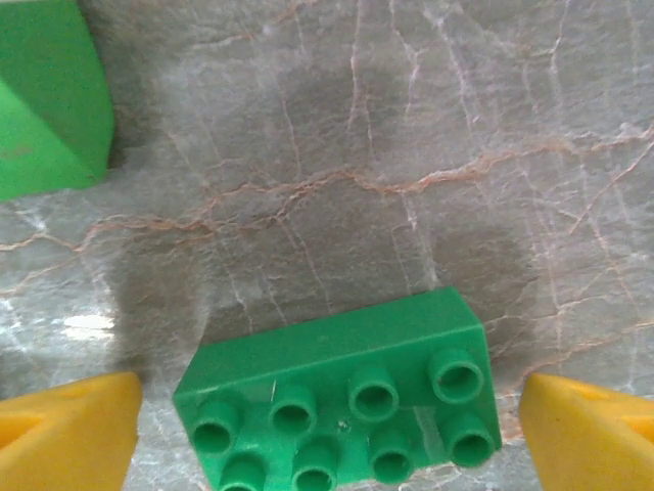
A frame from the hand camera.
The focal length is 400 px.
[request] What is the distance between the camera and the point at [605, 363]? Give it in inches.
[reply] 4.0 inches
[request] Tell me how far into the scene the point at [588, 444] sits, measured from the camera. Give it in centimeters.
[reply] 7.1 centimeters
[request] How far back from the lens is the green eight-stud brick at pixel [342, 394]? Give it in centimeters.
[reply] 8.0 centimeters
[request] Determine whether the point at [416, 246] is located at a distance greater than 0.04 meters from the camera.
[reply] yes
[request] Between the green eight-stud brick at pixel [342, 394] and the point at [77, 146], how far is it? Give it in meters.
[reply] 0.067 meters
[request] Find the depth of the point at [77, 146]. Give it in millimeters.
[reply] 69 millimeters
